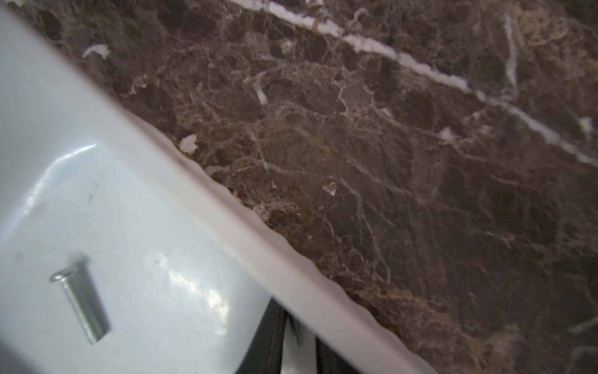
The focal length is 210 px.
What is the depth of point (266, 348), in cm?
6.5
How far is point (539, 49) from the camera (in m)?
0.106
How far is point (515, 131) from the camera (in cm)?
10.5
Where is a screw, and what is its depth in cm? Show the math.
Location: (69, 275)
Edges: (62, 269), (104, 335)
Apparent size = sqrt((104 - 62)**2 + (335 - 269)**2) = 78 px
True size ~ 3.4 cm
Depth = focal length * true size / apparent size = 210 * 3.4 / 78 = 9.2 cm
